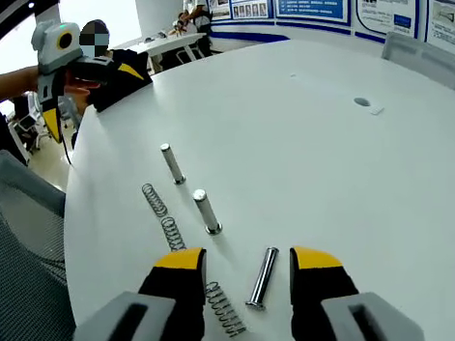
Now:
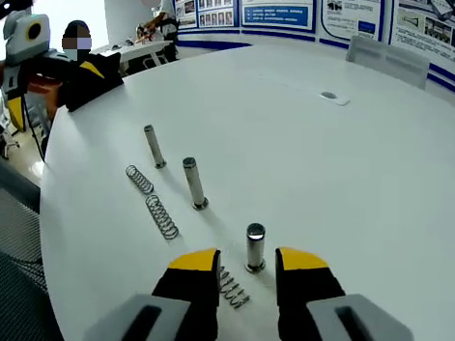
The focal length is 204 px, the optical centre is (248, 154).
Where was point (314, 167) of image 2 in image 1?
[336, 194]
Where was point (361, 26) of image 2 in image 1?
[397, 20]
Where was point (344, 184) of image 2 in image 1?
[364, 216]
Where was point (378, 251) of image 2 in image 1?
[383, 296]
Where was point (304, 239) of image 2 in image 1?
hidden
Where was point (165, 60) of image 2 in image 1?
[199, 52]
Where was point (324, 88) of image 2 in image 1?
[357, 93]
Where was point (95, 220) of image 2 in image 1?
[114, 234]
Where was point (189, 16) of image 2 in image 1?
[223, 8]
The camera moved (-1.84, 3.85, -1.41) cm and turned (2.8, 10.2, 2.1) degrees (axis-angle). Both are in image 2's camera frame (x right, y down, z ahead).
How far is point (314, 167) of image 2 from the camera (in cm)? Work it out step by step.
Same point in image 1: (336, 194)
Lens distortion: too large to triangulate
Depth ~ 24.5 cm
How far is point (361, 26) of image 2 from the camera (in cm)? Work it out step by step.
Same point in image 1: (397, 20)
Lens distortion: too large to triangulate
Depth ~ 150.9 cm
